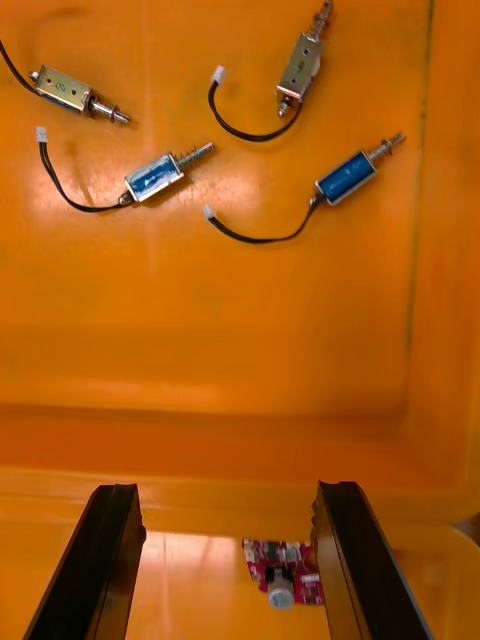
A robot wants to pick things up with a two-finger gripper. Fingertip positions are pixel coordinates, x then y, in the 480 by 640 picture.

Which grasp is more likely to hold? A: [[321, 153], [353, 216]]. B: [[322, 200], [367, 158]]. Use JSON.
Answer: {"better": "A", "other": "too_narrow"}

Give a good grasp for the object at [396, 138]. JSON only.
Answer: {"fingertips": [[334, 144], [373, 201]]}

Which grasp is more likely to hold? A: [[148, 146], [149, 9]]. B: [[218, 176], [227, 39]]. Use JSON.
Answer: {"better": "B", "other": "misses"}

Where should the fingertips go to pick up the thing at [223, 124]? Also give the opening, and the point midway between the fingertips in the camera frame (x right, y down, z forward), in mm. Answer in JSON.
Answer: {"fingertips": [[195, 120], [249, 104]], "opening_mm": 31, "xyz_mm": [-5, -108, 214]}

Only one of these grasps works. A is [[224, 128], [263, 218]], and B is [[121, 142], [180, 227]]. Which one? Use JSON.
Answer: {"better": "B", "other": "misses"}

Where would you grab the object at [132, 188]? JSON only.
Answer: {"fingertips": [[158, 140], [190, 200]]}

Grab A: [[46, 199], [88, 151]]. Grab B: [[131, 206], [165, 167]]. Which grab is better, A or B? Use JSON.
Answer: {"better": "A", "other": "finger_hits_object"}

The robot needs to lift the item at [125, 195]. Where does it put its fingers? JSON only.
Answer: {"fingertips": [[44, 222], [97, 155]]}

